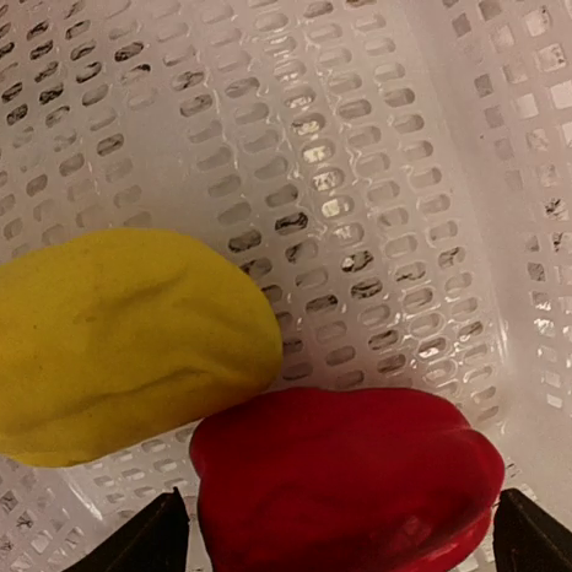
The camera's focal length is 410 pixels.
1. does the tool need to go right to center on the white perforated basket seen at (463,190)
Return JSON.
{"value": true}
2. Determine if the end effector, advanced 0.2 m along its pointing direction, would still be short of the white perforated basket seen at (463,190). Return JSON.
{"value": false}
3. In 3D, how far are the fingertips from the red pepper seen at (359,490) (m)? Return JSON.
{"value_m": 0.012}
